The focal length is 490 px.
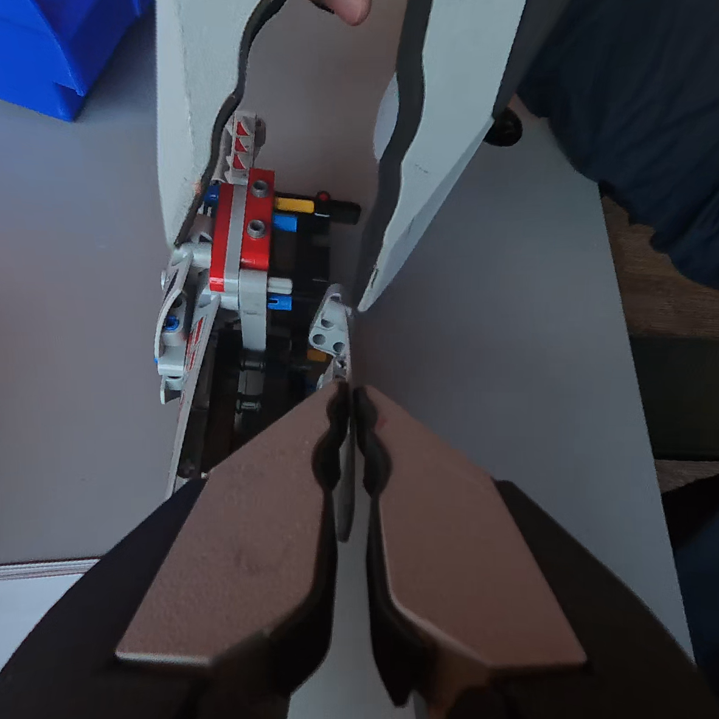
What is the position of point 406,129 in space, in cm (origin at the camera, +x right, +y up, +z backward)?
(1.3, 6.2, -14.9)

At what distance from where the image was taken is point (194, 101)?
0.128 meters

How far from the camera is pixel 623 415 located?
25.7 cm

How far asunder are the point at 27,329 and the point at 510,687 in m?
0.241

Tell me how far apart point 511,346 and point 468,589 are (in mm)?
208

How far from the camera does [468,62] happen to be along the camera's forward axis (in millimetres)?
141

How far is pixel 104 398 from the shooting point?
8.43 inches

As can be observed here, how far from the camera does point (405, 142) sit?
14.7cm

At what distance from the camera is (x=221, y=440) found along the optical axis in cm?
15.3

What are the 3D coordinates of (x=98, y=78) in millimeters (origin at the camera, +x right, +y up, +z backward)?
(-141, 147, -290)

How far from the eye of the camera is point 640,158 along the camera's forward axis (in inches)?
11.88

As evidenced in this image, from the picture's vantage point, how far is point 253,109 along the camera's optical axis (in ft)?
0.987

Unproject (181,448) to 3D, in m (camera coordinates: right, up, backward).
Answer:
(-0.053, -0.027, -0.141)

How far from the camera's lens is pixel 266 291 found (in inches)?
5.87
